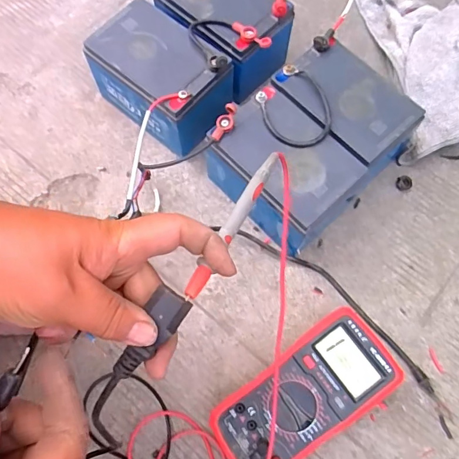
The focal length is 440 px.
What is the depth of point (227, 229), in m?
0.29
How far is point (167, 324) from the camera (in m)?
0.25
